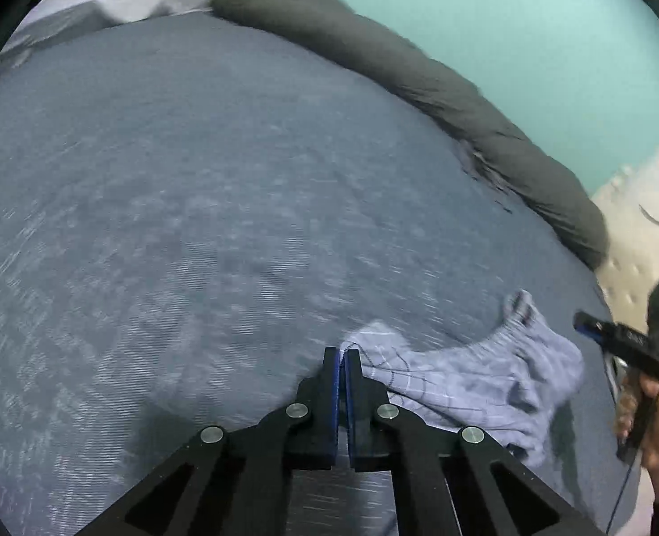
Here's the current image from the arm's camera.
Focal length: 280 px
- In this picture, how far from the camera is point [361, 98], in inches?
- About 19.4 inches.
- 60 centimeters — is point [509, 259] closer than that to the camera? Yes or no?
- Yes.
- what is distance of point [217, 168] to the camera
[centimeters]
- Its depth is about 19.8 centimeters.
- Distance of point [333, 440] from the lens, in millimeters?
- It's roughly 67 millimeters from the lens.
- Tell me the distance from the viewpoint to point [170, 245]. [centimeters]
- Depth: 14.6 centimeters.
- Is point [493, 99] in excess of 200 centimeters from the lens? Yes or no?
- No.
